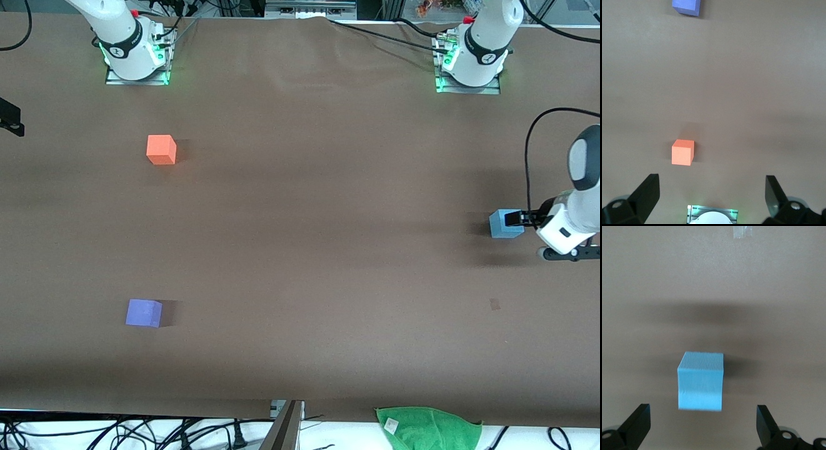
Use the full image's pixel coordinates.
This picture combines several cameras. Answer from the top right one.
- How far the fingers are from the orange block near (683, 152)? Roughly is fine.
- 17 in
